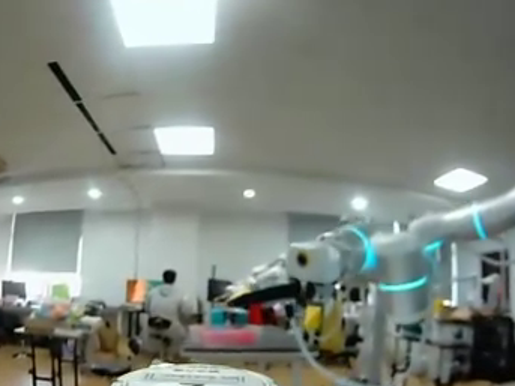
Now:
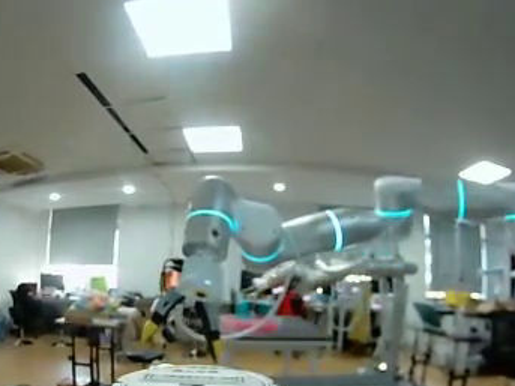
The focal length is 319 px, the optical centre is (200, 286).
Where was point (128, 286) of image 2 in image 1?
[91, 294]
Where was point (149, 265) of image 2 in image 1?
[113, 273]
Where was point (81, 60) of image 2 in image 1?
[55, 49]
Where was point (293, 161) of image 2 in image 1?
[264, 166]
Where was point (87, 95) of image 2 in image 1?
[58, 88]
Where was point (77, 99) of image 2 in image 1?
[47, 93]
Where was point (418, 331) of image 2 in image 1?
[397, 339]
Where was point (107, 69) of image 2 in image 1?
[80, 60]
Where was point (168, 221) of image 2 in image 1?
[134, 227]
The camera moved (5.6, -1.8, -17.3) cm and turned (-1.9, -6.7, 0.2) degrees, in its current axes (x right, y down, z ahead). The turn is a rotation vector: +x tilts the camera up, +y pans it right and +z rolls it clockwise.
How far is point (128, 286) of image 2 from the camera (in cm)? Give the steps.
Match in image 1: (91, 294)
Lens distortion: small
With the camera's turn undone = (91, 294) rotated by (1.9, 6.7, -0.2) degrees = (131, 284)
Parallax in x = 131 - 128 = 3 px, too small to triangulate
Depth ≈ 512.6 cm
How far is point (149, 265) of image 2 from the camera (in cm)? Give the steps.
Match in image 1: (113, 273)
Lens distortion: small
With the camera's turn undone = (113, 273) rotated by (1.9, 6.7, -0.2) degrees = (152, 263)
Parallax in x = 152 - 149 = 3 px, too small to triangulate
Depth ≈ 509.3 cm
